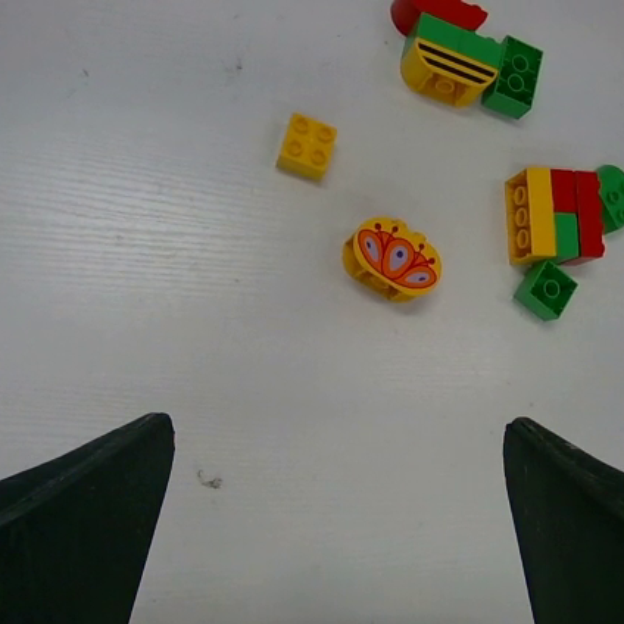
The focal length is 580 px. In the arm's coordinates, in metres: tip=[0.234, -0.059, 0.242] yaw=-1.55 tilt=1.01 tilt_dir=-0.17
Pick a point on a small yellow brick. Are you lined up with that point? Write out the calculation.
Small yellow brick: at (306, 150)
Spot straight below the gripper: (240, 420)
Gap right in the picture ≈ 0.035 m
Gap up in the picture ≈ 0.172 m
Picture right, in the arm's axes = (cos(yaw), sin(yaw)) = (cos(-1.55), sin(-1.55)) = (0.021, -1.000)
Picture up, in the arm's axes = (-sin(yaw), cos(yaw)) = (1.000, 0.021)
Move = gap right × picture right + gap up × picture up = 0.035 × (0.021, -1.000) + 0.172 × (1.000, 0.021) = (0.173, -0.031) m
New position = tip + move = (0.234, -0.059) + (0.173, -0.031) = (0.407, -0.090) m
Length of the move = √(0.173² + (-0.031)²) = 0.176 m
Lined up (within 0.02 m)? 0.176 ≥ 0.02, so no
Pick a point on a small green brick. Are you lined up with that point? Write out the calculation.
Small green brick: at (545, 290)
Spot straight below the gripper: (240, 420)
Gap right in the picture ≈ 0.215 m
Gap up in the picture ≈ 0.096 m
Picture right, in the arm's axes = (cos(yaw), sin(yaw)) = (cos(-1.55), sin(-1.55)) = (0.021, -1.000)
Picture up, in the arm's axes = (-sin(yaw), cos(yaw)) = (1.000, 0.021)
Move = gap right × picture right + gap up × picture up = 0.215 × (0.021, -1.000) + 0.096 × (1.000, 0.021) = (0.101, -0.213) m
New position = tip + move = (0.234, -0.059) + (0.101, -0.213) = (0.335, -0.272) m
Length of the move = √(0.101² + (-0.213)²) = 0.236 m
Lined up (within 0.02 m)? 0.236 ≥ 0.02, so no
